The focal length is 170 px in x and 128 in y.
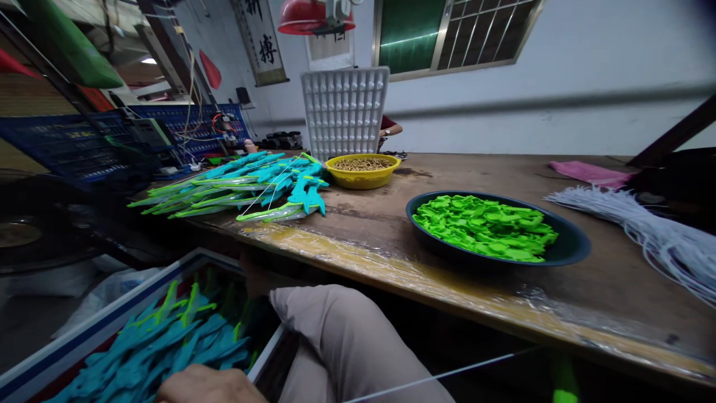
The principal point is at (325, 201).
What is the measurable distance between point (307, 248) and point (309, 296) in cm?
13.6

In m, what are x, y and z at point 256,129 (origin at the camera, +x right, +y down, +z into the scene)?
(-1.140, -1.565, 2.861)

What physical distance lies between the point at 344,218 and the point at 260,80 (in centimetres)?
275.8

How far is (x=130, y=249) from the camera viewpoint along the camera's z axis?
1.181 metres

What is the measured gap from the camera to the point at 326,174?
0.784 metres

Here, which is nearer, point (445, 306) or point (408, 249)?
point (445, 306)

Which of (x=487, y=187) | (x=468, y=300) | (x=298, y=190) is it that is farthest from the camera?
(x=487, y=187)

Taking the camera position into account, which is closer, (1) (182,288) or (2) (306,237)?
(2) (306,237)

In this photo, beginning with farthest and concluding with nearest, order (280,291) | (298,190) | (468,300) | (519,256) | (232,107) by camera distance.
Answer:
(232,107), (298,190), (280,291), (519,256), (468,300)

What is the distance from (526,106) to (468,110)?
0.454 m

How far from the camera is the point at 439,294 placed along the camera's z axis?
31.7 centimetres

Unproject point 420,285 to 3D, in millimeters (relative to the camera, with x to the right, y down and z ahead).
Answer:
(181, 214, 332)

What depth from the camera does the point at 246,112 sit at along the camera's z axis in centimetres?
265.0

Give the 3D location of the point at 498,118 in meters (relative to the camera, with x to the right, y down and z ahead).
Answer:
(1.716, -1.083, 1.724)

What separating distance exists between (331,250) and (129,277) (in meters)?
1.266

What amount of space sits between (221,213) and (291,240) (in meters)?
0.348

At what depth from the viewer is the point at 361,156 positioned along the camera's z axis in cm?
88.8

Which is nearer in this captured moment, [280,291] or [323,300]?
[323,300]

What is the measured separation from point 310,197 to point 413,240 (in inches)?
14.26

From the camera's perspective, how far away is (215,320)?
27.96 inches

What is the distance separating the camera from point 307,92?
0.763 metres

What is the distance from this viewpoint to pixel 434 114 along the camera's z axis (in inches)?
69.65

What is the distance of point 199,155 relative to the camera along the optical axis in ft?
4.801
